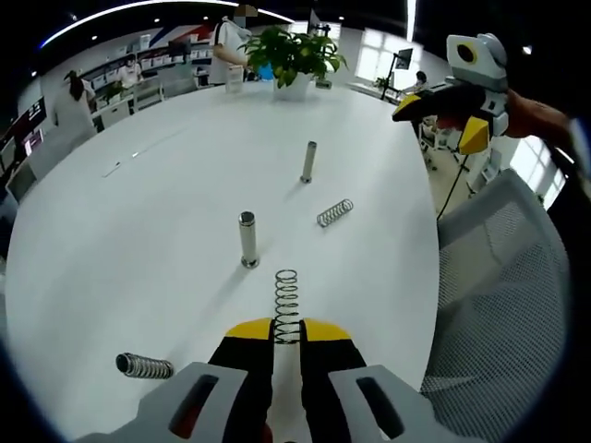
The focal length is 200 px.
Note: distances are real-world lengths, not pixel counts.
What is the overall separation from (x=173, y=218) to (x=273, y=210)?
122 mm

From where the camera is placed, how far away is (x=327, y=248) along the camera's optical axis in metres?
0.198

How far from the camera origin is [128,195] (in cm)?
22.2

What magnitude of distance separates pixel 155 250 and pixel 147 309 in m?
0.066

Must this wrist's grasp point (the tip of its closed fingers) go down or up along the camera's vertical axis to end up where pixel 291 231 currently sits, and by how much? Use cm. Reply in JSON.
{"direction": "up", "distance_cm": 5.8}

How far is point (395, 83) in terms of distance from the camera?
1.858 meters

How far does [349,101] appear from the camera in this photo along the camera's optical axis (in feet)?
2.759

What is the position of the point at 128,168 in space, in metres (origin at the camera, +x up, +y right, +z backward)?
(0.121, -0.316, -0.270)

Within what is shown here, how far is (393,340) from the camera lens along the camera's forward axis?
0.451 ft

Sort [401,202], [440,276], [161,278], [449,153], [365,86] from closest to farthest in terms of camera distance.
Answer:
[161,278] < [440,276] < [401,202] < [365,86] < [449,153]

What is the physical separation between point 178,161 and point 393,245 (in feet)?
1.164

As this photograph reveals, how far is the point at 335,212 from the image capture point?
9.02 inches

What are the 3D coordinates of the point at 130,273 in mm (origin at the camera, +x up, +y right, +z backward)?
(-45, -165, -148)

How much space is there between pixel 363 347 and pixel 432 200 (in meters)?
0.303

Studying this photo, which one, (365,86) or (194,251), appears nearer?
(194,251)

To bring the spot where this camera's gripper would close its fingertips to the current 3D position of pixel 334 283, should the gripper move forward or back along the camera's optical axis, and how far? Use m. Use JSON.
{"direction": "forward", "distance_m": 0.057}

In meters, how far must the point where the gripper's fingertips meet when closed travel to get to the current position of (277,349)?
0.039

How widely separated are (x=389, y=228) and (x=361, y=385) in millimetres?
215

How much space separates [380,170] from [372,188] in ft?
0.268

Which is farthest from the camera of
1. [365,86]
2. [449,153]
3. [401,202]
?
[449,153]

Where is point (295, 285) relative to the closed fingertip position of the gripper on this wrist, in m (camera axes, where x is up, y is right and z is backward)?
(0.010, 0.001, -0.052)

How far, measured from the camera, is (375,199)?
0.869 ft

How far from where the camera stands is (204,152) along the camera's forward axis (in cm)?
30.8

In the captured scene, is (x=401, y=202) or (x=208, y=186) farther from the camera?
(x=401, y=202)

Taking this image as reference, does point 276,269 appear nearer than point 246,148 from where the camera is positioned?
Yes

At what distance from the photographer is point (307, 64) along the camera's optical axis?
517 mm

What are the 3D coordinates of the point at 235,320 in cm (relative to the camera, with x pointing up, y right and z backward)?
(-7.3, -4.4, -14.1)
